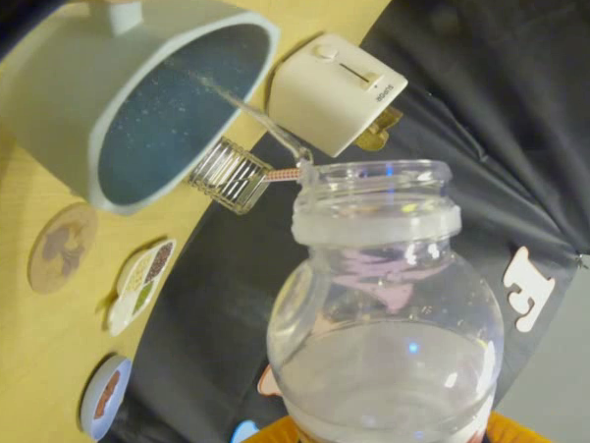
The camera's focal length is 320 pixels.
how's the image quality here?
a bit soft and grainy, but bright enough
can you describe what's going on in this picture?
water is being poured from a pale blue-grey container into a clear round jar that already has some liquid in it. around them are a small white toaster, a metal wire rack, a round wooden piece and a couple of small dishes with food-like bits in them. there are also some letter-shaped cutouts on the black sheet.
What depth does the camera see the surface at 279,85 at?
411 mm.
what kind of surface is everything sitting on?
it's a light yellowish wood-look surface with a wrinkled black sheet covering part of it.
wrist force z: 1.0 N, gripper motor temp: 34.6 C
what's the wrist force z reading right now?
it's 1.0 N
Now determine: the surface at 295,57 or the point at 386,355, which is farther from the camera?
The surface at 295,57.
